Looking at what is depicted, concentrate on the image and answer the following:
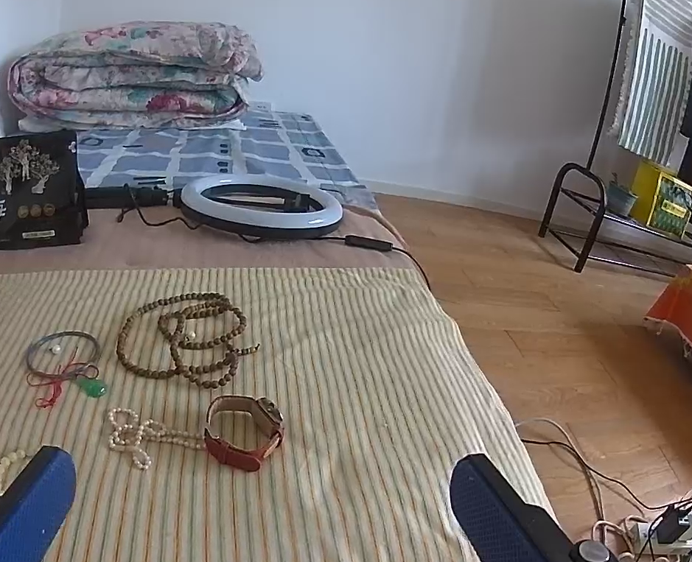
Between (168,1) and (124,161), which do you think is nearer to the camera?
(124,161)

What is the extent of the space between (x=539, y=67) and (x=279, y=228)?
1792 millimetres

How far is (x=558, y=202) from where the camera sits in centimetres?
206.4

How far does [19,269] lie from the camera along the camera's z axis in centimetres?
45.0

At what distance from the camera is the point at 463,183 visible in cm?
201.6

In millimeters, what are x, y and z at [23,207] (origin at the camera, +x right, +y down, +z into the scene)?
(-411, -107, 479)

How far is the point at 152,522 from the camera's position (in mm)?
241

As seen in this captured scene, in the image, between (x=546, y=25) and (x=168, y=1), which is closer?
(x=168, y=1)

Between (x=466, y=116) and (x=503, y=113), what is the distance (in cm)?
19.2

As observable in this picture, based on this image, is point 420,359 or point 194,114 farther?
point 194,114

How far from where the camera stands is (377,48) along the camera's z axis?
5.401 ft

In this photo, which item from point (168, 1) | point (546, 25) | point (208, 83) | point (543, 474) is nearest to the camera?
point (543, 474)

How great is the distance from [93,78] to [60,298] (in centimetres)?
96.4

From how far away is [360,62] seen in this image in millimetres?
1665

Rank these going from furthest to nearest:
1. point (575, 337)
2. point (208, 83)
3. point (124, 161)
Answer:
point (575, 337)
point (208, 83)
point (124, 161)

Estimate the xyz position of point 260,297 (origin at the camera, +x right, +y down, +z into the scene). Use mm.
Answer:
(-92, 17, 486)

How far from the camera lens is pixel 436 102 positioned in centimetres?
180.5

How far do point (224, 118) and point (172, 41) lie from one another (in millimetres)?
282

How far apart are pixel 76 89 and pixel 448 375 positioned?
4.029ft

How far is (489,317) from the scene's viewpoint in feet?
4.095

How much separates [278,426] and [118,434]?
0.400ft

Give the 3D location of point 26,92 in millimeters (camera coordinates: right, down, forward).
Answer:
(-871, -573, 980)

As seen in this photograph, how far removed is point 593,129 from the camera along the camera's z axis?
1.967 meters
